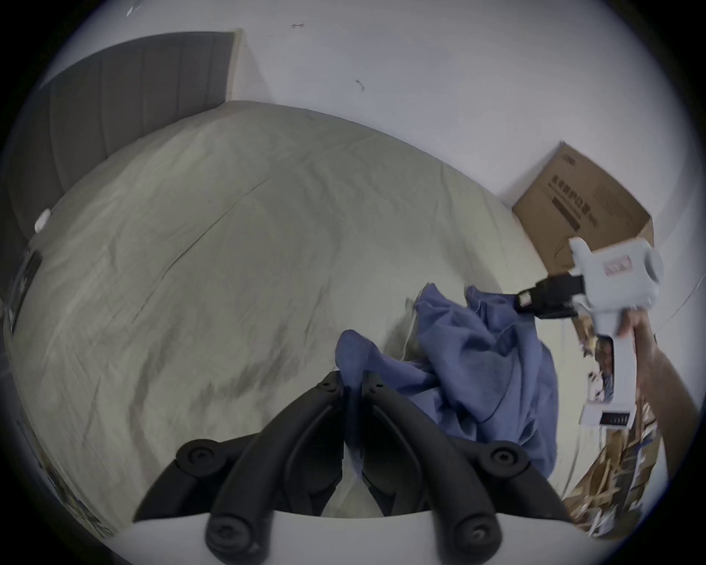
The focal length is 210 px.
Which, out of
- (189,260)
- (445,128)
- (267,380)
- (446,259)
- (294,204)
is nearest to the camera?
(267,380)

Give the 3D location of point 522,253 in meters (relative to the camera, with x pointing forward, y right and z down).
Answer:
(0.503, 0.518, -0.091)

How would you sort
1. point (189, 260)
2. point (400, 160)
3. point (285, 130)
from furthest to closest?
point (400, 160) → point (285, 130) → point (189, 260)

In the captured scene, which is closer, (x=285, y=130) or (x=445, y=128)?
(x=285, y=130)

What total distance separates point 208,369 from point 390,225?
28.6cm

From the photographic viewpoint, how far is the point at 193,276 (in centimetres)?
16.1

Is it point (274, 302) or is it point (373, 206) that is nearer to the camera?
point (274, 302)

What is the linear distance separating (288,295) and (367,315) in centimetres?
7.8

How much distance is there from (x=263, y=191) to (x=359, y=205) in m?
0.14

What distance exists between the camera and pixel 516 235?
591mm

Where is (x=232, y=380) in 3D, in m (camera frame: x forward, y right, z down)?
(0.130, -0.092, 0.074)

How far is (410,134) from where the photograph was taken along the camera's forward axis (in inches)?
28.31

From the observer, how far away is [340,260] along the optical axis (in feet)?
0.76

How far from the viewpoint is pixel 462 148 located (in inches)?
27.94

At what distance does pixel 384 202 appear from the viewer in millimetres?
338

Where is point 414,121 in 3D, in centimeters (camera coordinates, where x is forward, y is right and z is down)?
(67.0, 25.2, -66.6)

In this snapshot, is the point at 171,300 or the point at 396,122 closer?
the point at 171,300

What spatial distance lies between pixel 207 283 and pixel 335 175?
11.05 inches

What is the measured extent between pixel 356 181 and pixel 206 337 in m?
0.34

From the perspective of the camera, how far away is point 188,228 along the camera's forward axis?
0.607 ft

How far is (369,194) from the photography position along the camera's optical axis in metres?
0.34

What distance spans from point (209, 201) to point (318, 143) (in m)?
0.32

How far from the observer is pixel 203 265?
0.17 meters
